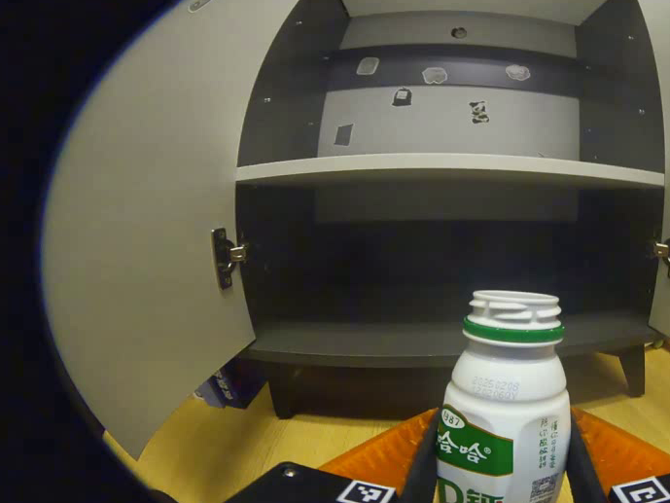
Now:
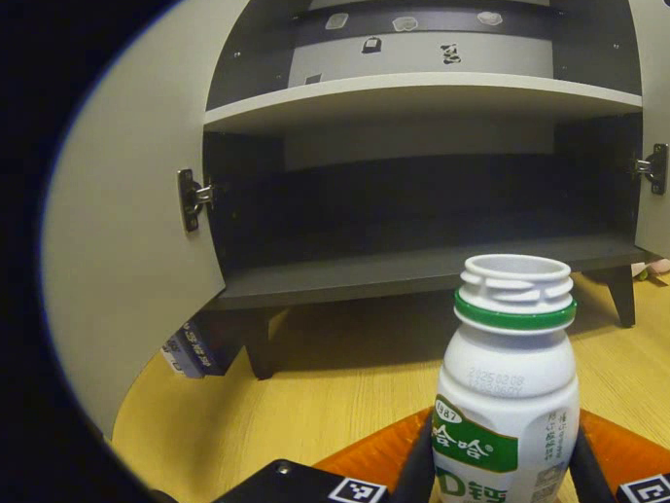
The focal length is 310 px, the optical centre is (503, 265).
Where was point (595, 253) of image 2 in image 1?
[611, 333]
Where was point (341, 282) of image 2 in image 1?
[367, 351]
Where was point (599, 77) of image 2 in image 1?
[623, 145]
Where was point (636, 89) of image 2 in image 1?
[659, 165]
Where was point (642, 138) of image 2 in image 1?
[662, 219]
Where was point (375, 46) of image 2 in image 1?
[406, 98]
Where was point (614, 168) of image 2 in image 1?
[633, 244]
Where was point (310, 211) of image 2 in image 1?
[338, 264]
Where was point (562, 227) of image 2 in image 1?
[581, 303]
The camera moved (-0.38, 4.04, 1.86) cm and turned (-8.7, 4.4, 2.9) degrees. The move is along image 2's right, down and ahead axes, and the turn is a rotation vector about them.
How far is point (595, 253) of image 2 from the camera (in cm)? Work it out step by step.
In image 1: (611, 333)
Lens distortion: too large to triangulate
Depth by eye ~ 29.2 cm
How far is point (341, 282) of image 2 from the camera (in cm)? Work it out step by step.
In image 1: (367, 351)
Lens distortion: too large to triangulate
Depth by eye ~ 23.7 cm
